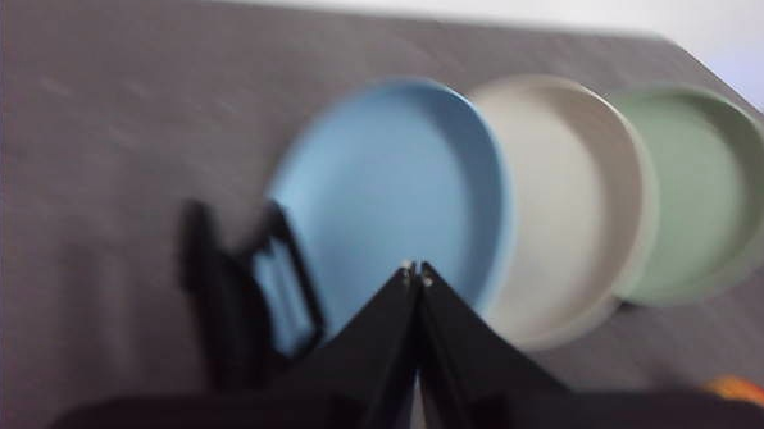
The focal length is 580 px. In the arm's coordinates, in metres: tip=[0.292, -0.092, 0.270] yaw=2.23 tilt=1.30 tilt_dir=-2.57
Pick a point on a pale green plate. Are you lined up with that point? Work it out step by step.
Pale green plate: at (718, 169)
Going straight down, the gripper lands: below the picture
Offset right in the picture ≈ 0.301 m
Offset up in the picture ≈ 0.298 m
Picture right, in the arm's axes = (cos(yaw), sin(yaw)) = (cos(2.23), sin(2.23)) = (-0.612, 0.790)
Picture up, in the arm's axes = (-sin(yaw), cos(yaw)) = (-0.790, -0.612)
Move = offset right * picture right + offset up * picture up = 0.301 * (-0.612, 0.790) + 0.298 * (-0.790, -0.612) = (-0.420, 0.055) m
Target = tip + move = (0.292, -0.092) + (-0.420, 0.055) = (-0.128, -0.037) m
Length of the move = sqrt((-0.420)^2 + 0.055^2) = 0.424 m
Lined up (within 0.02 m)? 0.424 >= 0.02, so no
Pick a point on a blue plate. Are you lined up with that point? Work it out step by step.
Blue plate: at (396, 177)
Going straight down, the gripper lands: below the picture
Offset right in the picture ≈ 0.030 m
Offset up in the picture ≈ 0.218 m
Picture right, in the arm's axes = (cos(yaw), sin(yaw)) = (cos(2.23), sin(2.23)) = (-0.612, 0.790)
Picture up, in the arm's axes = (-sin(yaw), cos(yaw)) = (-0.790, -0.612)
Move = offset right * picture right + offset up * picture up = 0.030 * (-0.612, 0.790) + 0.218 * (-0.790, -0.612) = (-0.191, -0.110) m
Target = tip + move = (0.292, -0.092) + (-0.191, -0.110) = (0.101, -0.202) m
Length of the move = sqrt((-0.191)^2 + (-0.110)^2) = 0.220 m
Lined up (within 0.02 m)? 0.220 >= 0.02, so no
